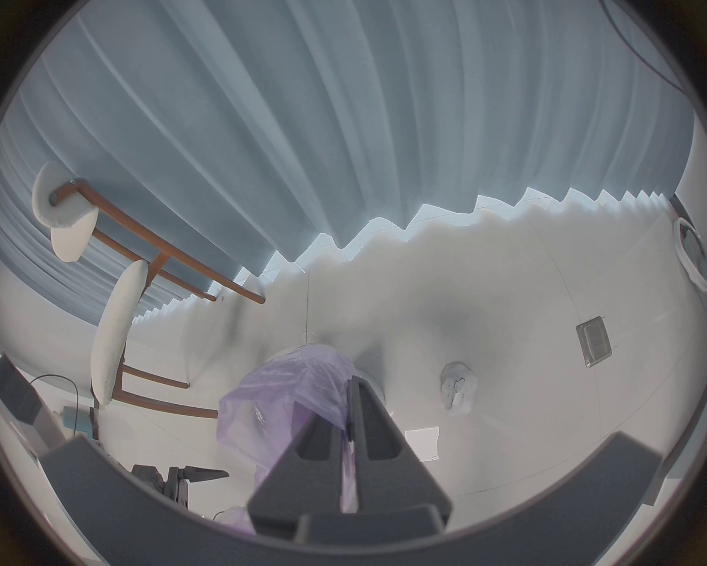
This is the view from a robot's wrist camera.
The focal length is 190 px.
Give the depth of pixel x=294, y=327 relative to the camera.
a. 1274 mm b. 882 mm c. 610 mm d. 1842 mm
c. 610 mm
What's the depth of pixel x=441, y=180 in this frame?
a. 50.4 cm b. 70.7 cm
a. 50.4 cm
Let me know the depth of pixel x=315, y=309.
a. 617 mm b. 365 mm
a. 617 mm
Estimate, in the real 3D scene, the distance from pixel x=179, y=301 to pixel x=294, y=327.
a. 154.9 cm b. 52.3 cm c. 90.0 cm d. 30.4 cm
c. 90.0 cm
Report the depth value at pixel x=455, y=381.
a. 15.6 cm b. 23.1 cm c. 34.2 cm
c. 34.2 cm
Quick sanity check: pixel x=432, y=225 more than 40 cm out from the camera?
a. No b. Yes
b. Yes
